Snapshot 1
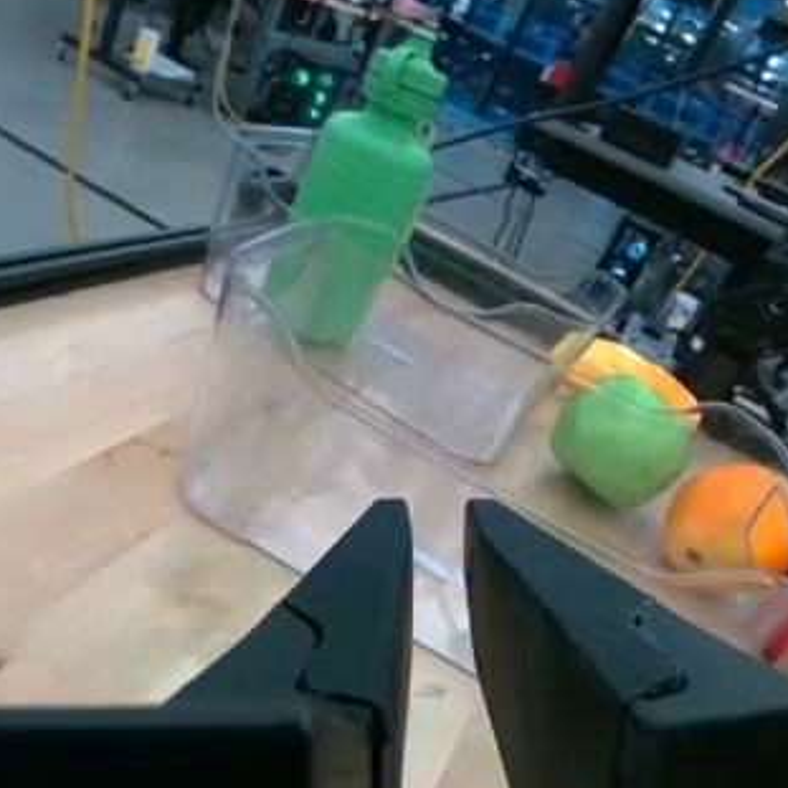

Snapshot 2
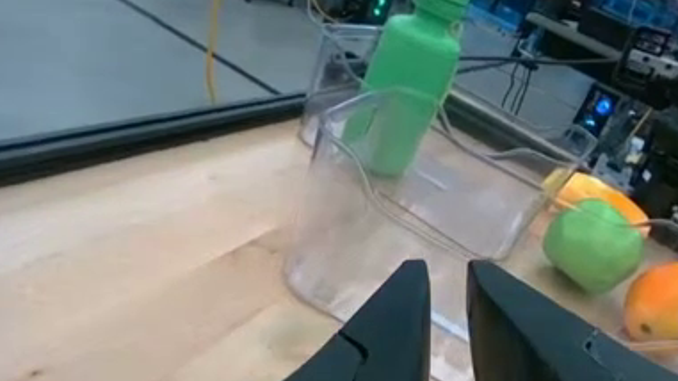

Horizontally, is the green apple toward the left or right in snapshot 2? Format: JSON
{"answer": "right"}
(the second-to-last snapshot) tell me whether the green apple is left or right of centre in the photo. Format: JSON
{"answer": "right"}
